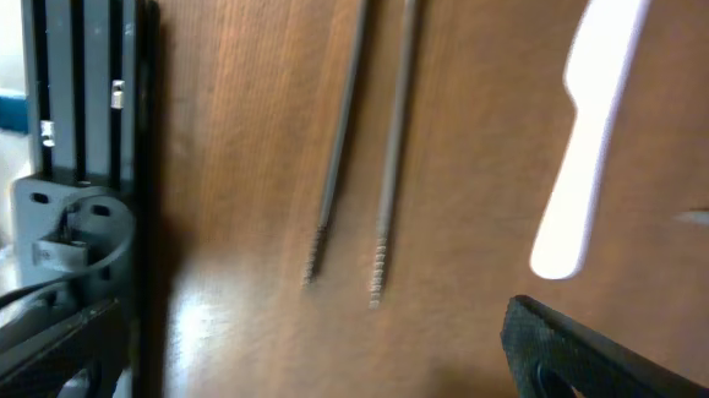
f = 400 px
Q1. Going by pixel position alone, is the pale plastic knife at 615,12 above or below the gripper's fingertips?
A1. In the picture, the pale plastic knife at 615,12 is above the gripper's fingertips.

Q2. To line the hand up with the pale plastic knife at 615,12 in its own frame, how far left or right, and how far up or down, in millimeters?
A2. Move 139 millimeters to the right and 61 millimeters up.

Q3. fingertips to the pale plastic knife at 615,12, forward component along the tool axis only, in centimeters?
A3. That'd be 12.9 centimeters.

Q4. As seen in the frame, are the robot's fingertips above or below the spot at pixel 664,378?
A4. In the frame, the robot's fingertips are above the spot at pixel 664,378.

